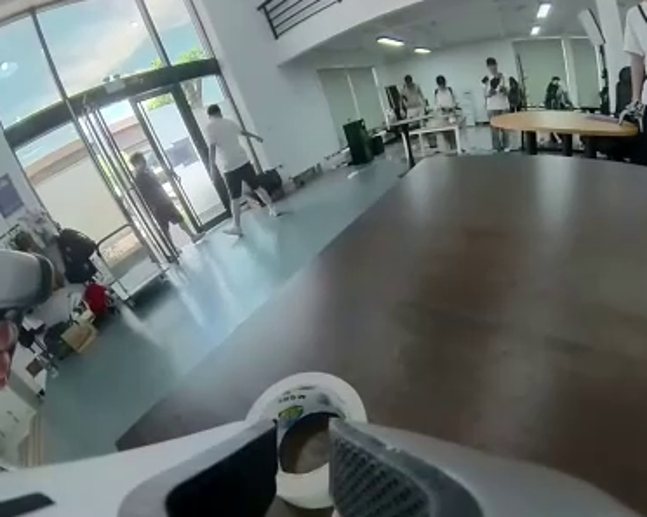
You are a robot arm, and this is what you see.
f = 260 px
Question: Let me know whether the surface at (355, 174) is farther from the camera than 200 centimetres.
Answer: yes

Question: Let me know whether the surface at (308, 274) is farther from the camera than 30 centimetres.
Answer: yes

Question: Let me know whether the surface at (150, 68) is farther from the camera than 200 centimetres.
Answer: yes

